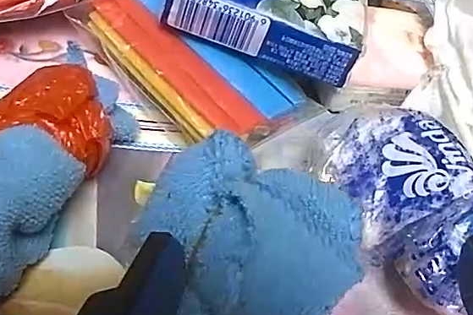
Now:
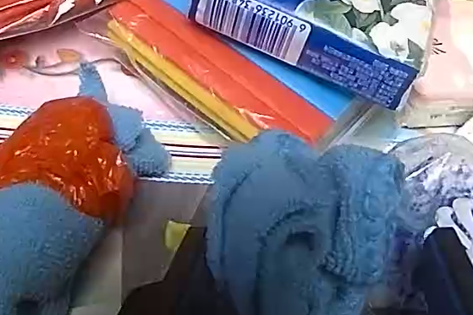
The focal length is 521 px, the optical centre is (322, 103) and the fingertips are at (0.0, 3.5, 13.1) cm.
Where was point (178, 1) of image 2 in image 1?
[151, 3]
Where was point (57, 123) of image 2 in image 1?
[51, 82]
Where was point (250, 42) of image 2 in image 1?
[216, 38]
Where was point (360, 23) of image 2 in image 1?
[309, 16]
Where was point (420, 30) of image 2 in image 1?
[358, 20]
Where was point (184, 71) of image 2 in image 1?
[153, 65]
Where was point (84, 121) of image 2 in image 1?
[74, 78]
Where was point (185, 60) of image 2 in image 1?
[155, 55]
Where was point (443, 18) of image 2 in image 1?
[370, 22]
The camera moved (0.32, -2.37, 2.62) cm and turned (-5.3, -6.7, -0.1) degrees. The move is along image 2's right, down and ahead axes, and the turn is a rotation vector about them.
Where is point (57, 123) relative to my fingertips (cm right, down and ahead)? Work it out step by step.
Match in image 1: (51, 82)
Lens distortion: significant, but it mostly cancels in the depth
With the camera's turn undone = (51, 82) rotated by (5.3, 6.7, 0.1) degrees = (123, 35)
Disparity in y = 35 - 123 = -88 px
Pixels from centre = 35 - 103 = -68 px
Depth = (focal length × move down - pixels from centre × move ahead) / disparity = (521 × (-2.37) - (-68) × 2.62) / (-88) = (-1234.77 - (-178.16)) / (-88) = -1056.61 / (-88) = 12.0 cm
Right of the camera ≈ -6.8 cm
Down from the camera ≈ 0.5 cm
Offset = (right, down, depth) - fingertips = (-6.8, 0.5, 12.0) - (0.0, 3.5, 13.1) = (-6.8, -3.0, -1.1) cm
Is that point where the fingertips would close? no
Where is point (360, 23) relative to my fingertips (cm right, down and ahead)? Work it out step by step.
Match in image 1: (309, 16)
Lens distortion: small
With the camera's turn undone = (309, 16) rotated by (5.3, 6.7, 0.1) degrees = (371, -35)
Disparity in y = -35 - 23 = -58 px
Pixels from centre = -35 - 103 = -138 px
Depth = (focal length × move down - pixels from centre × move ahead) / disparity = (521 × (-2.37) - (-138) × 2.62) / (-58) = (-1234.77 - (-361.56)) / (-58) = -873.21 / (-58) = 15.1 cm
Right of the camera = (x - centre x) × depth / focal length = (360 - 322) × 15.1 / 521 = 1.1 cm
Down from the camera = (y - centre y) × depth / focal length = (23 - 103) × 15.1 / 521 = -2.3 cm
Offset = (right, down, depth) - fingertips = (1.1, -2.3, 15.1) - (0.0, 3.5, 13.1) = (1.1, -5.8, 2.0) cm
Is that point where the fingertips would close? no
